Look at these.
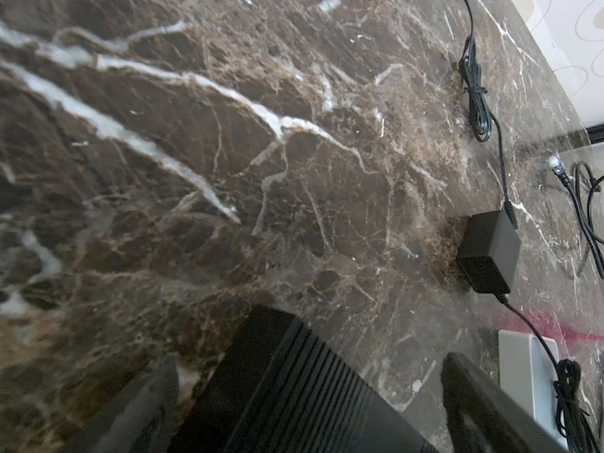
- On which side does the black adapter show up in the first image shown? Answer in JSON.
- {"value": "right"}
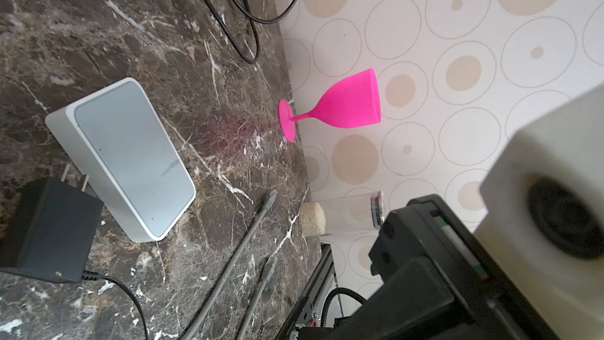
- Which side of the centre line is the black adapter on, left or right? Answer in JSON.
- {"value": "left"}
